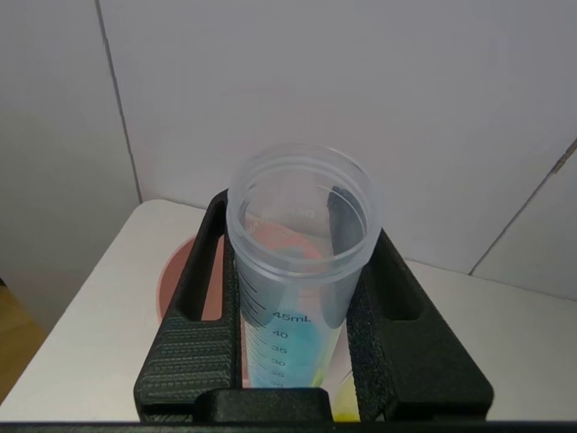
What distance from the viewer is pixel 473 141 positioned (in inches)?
13.22

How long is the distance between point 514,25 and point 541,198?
0.165m

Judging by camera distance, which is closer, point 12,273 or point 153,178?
point 153,178

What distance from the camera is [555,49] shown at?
27.5 cm

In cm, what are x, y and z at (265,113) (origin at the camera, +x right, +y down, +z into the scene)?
(-2.1, -9.5, 35.7)

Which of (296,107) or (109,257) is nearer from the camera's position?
(296,107)

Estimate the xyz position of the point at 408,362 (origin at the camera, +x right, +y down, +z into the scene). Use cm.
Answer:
(2.1, 2.6, 7.0)

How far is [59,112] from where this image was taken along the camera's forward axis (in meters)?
0.404

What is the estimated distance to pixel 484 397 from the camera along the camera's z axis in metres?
0.065

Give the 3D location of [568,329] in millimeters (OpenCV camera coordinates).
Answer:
(288, 116, 425)

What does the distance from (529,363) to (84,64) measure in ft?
1.698

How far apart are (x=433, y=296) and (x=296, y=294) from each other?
1.252 ft

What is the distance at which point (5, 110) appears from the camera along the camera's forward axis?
41.6cm

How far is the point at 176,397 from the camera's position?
2.50 inches

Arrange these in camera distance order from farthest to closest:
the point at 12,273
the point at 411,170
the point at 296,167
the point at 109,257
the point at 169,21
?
the point at 12,273, the point at 109,257, the point at 411,170, the point at 169,21, the point at 296,167

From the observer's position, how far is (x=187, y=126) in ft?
1.263

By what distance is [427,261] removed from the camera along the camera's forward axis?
0.460 meters

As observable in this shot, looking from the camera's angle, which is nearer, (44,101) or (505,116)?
(505,116)

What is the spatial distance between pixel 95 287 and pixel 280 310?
36.7cm

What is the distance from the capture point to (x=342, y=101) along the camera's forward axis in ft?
1.095

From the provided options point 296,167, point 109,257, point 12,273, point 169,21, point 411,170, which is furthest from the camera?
point 12,273

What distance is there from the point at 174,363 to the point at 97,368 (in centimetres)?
33.5

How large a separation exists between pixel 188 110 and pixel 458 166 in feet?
0.836
